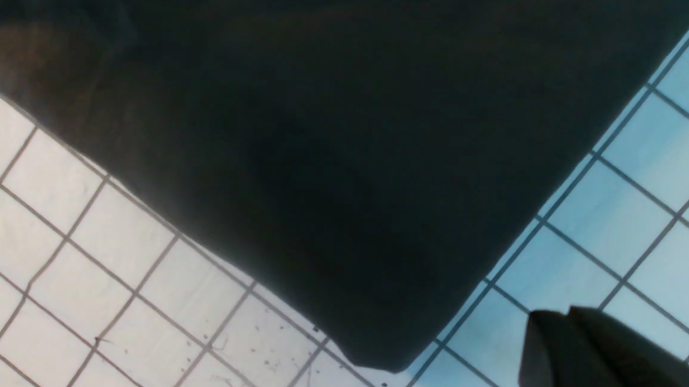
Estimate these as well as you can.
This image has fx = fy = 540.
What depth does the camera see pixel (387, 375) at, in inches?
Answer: about 10.7 inches
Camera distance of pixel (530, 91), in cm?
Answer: about 23.9 centimeters
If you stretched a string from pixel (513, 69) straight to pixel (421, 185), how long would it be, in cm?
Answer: about 6.5 centimeters
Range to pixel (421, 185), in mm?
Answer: about 245 millimeters
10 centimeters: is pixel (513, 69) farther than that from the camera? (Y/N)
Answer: Y
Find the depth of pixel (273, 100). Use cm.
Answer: about 25.6 centimeters
